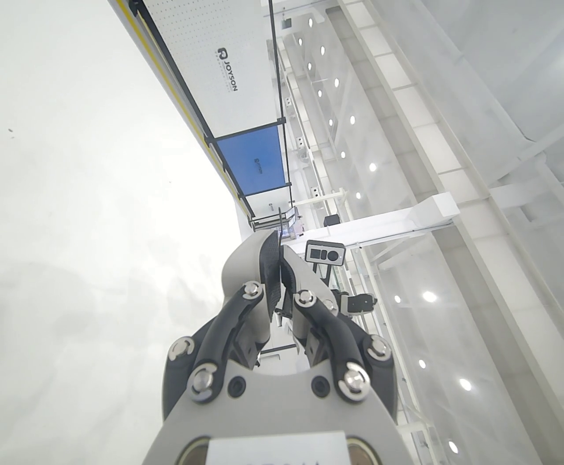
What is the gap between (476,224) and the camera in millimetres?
2469

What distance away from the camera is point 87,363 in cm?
15.3

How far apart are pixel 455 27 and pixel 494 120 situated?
4.427ft

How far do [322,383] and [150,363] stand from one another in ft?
0.772

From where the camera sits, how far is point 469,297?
2.817m

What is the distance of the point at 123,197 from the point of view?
21.7 centimetres

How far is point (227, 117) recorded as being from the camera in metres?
1.864

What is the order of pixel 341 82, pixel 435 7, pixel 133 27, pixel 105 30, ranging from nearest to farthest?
pixel 105 30 → pixel 133 27 → pixel 435 7 → pixel 341 82

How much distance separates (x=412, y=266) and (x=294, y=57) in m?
6.036

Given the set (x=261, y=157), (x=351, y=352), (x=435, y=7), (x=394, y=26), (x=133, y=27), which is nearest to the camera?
(x=351, y=352)

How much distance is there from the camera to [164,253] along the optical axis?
0.274 metres

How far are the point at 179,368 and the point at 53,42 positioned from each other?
0.276 meters

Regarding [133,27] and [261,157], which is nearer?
[133,27]

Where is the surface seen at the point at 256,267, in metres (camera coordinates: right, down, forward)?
(-0.010, 0.016, 0.100)

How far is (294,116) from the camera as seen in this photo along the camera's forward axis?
5.113 metres

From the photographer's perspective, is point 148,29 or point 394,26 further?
point 394,26

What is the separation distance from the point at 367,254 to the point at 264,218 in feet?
9.534

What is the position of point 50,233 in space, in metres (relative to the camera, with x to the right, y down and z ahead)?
(-0.163, -0.002, 0.141)

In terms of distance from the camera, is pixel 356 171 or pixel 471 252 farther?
pixel 356 171

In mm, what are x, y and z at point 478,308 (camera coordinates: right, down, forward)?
(2806, 986, 2712)

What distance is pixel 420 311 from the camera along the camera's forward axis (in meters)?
3.734

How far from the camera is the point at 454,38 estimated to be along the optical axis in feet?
8.348

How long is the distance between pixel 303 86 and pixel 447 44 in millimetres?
3450
